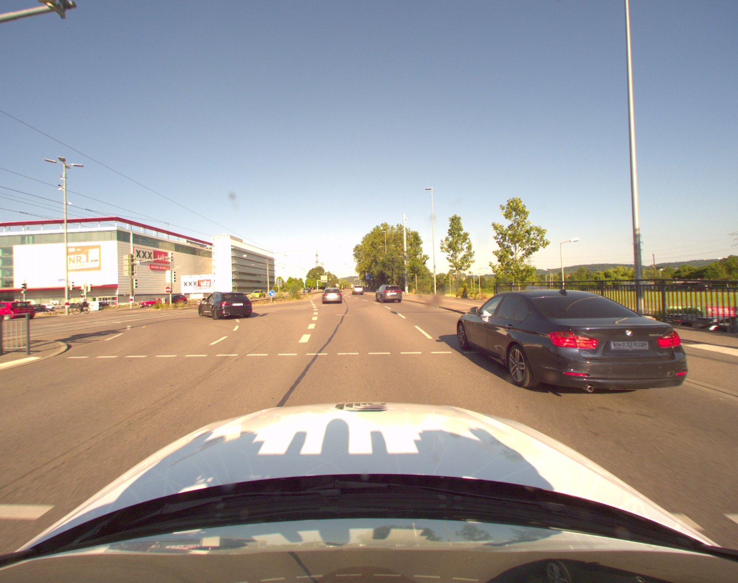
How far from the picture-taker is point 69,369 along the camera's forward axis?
6213 millimetres

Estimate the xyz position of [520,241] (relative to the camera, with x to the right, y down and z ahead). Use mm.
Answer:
(10622, -3517, 22359)

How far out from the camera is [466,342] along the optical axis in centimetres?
722

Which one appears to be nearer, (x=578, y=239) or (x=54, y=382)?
(x=54, y=382)

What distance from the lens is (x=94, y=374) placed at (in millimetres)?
5781

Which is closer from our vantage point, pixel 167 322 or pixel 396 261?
pixel 167 322

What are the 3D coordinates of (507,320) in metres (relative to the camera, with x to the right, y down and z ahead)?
(2.36, 0.49, 5.43)

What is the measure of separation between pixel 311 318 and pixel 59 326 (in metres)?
12.5

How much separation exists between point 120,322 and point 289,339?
11.9 metres

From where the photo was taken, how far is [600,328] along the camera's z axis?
3.64 metres

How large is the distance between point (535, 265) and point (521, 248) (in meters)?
1.90

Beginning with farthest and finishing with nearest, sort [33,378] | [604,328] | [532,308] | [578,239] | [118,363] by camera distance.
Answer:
[578,239] > [118,363] > [33,378] > [532,308] > [604,328]

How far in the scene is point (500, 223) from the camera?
70.8ft

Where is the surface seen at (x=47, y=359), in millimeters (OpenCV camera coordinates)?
(-7696, 1616, 7229)

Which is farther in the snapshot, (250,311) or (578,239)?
(578,239)

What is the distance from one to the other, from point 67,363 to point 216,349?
9.85 ft

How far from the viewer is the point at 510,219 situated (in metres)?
21.3

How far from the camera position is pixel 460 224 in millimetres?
32642

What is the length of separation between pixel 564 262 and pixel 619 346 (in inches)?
915

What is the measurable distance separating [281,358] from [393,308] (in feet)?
47.2

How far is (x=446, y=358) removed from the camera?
647cm

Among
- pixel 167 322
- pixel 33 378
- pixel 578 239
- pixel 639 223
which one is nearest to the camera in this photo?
pixel 33 378

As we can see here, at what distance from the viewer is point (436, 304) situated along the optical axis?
22431mm
